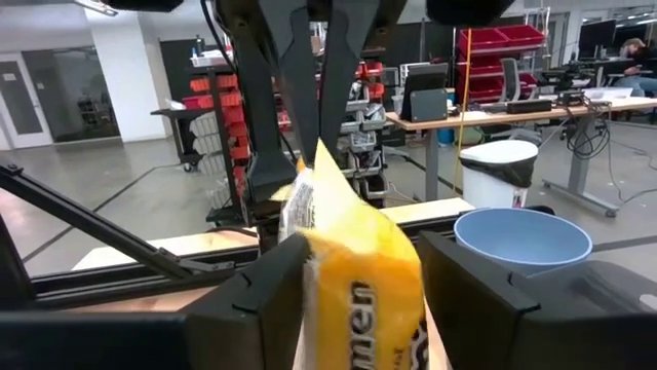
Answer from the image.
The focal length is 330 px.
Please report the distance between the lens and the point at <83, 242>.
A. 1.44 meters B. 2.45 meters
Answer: B
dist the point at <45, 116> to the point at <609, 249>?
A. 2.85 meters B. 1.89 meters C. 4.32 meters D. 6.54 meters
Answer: D
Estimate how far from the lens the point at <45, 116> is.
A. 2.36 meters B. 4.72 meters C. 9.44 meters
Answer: B
